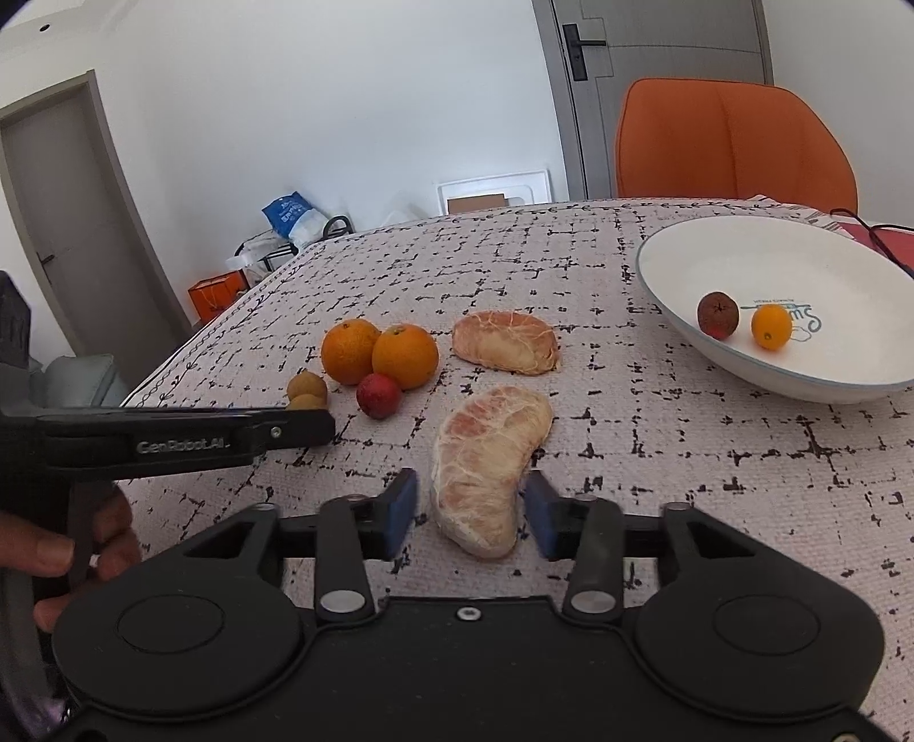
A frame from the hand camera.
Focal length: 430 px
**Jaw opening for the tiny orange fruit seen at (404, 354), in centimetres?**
The physical width of the tiny orange fruit seen at (404, 354) comes out to 3.7 cm.

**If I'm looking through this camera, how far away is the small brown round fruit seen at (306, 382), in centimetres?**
The distance between the lens and the small brown round fruit seen at (306, 382) is 23.8 cm.

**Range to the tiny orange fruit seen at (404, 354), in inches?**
From the viewpoint of this photo, the tiny orange fruit seen at (404, 354) is 9.1 in away.

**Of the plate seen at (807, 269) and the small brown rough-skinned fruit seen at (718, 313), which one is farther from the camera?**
Seen from the camera, of the small brown rough-skinned fruit seen at (718, 313) and the plate seen at (807, 269) the further one is the plate.

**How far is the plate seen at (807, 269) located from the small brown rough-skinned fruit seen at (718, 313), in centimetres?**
A straight line from the plate seen at (807, 269) to the small brown rough-skinned fruit seen at (718, 313) would be 12.4 cm long.

